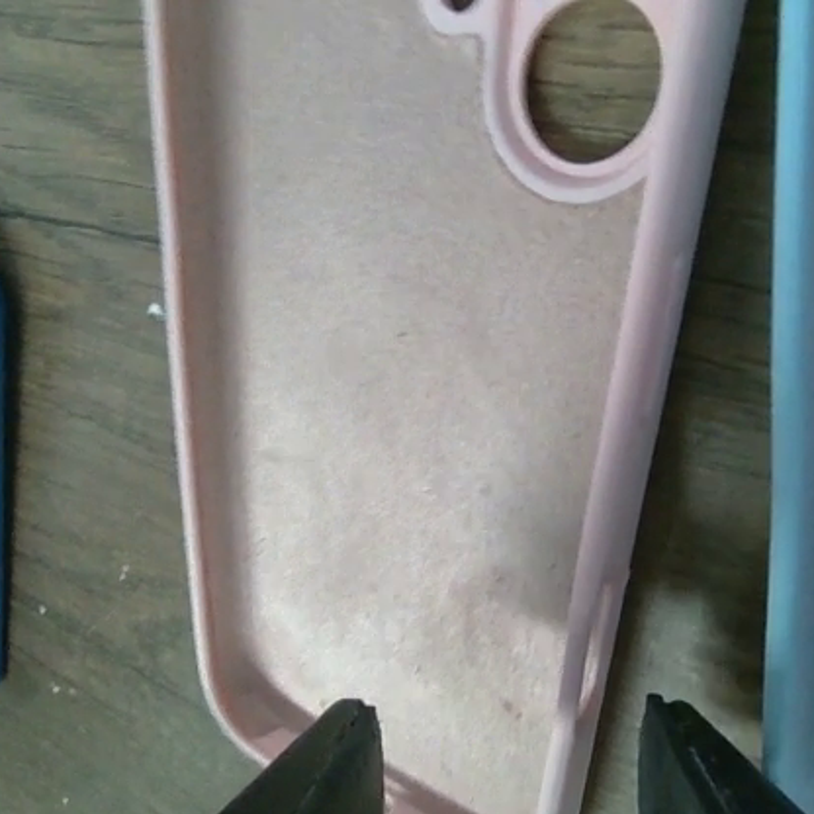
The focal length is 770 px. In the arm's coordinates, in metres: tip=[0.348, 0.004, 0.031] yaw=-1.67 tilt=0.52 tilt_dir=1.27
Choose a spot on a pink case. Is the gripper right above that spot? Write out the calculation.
Pink case: pixel (427, 312)
Spot straight below the gripper: (553, 695)
Gap right in the picture ≈ -0.022 m
Gap up in the picture ≈ 0.050 m
Picture right, in the arm's axes = (cos(yaw), sin(yaw)) = (cos(-1.67), sin(-1.67)) = (-0.099, -0.995)
Picture up, in the arm's axes = (-sin(yaw), cos(yaw)) = (0.995, -0.099)
Move = gap right · picture right + gap up · picture up = -0.022 · (-0.099, -0.995) + 0.050 · (0.995, -0.099) = (0.052, 0.017) m
Goal = tip + move = (0.348, 0.004) + (0.052, 0.017) = (0.400, 0.021) m
Length of the move = √(0.052² + 0.017²) = 0.055 m
Lined up (within 0.02 m)? 0.055 ≥ 0.02, so no
